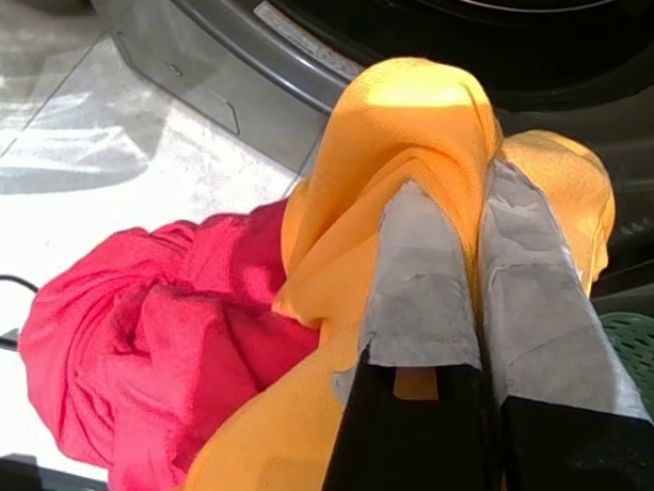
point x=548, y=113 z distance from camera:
19.8 in
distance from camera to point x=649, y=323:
24.2 in
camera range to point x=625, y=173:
19.8 in
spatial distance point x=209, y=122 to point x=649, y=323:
24.5 in
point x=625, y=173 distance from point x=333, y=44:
10.7 in
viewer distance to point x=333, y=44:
23.8 in
